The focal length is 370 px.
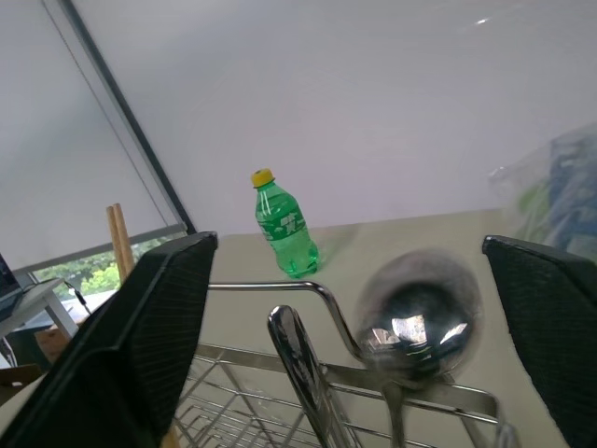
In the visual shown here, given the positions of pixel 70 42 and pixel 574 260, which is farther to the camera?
pixel 70 42

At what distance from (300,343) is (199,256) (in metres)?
0.076

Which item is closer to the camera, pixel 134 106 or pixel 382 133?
pixel 382 133

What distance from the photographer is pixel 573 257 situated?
0.076m

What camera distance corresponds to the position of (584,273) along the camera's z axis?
69 millimetres

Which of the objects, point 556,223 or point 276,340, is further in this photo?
point 556,223

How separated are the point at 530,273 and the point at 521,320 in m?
0.012

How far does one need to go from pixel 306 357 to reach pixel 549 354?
0.090 m

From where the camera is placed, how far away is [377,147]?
2.091 ft

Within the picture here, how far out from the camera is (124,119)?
923mm

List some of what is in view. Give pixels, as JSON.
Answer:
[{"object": "metal spoon", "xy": [417, 318]}]

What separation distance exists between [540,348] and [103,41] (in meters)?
1.044

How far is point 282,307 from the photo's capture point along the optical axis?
0.146 meters

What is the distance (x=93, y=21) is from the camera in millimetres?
853

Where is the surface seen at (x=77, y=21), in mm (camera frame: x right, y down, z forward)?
(-516, -483, 867)

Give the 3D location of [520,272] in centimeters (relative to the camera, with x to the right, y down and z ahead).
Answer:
(5.3, 1.1, 8.5)

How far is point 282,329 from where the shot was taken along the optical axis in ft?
0.465

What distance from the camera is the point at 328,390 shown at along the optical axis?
148mm
